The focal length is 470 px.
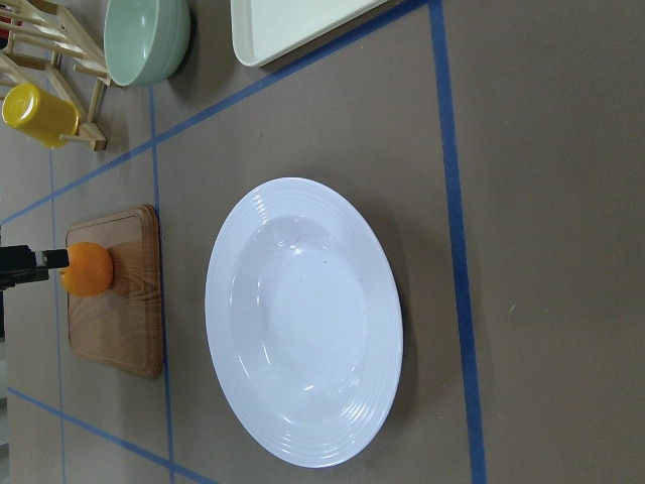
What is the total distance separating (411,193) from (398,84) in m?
0.079

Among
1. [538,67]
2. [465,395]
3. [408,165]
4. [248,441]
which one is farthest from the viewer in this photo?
[248,441]

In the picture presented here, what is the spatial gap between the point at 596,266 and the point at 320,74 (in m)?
0.251

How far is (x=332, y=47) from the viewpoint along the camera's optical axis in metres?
0.375

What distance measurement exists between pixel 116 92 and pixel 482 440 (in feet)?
2.083

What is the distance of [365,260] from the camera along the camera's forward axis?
1.028ft

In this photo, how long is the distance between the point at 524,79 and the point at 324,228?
161 mm

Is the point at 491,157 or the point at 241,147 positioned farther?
the point at 241,147

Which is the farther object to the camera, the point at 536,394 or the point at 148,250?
the point at 148,250

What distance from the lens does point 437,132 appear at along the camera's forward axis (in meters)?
0.310

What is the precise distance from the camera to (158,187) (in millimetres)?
578

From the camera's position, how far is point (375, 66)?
0.345 meters

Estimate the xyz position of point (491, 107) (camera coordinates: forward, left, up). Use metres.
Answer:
(0.285, -0.103, 0.082)

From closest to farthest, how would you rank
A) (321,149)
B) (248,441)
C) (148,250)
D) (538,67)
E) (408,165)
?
(538,67)
(408,165)
(321,149)
(248,441)
(148,250)

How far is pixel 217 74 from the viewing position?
0.487 m

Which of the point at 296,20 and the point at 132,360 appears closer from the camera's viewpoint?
the point at 296,20

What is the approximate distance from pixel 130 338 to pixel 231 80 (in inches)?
13.97

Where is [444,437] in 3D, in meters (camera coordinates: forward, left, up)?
(0.309, -0.081, -0.131)

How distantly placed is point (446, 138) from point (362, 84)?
0.288 feet

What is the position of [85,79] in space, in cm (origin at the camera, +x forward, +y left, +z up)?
(74.5, 38.2, 25.9)

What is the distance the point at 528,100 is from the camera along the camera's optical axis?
0.270 metres

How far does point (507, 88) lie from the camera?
10.95 inches

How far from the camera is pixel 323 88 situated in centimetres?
38.2
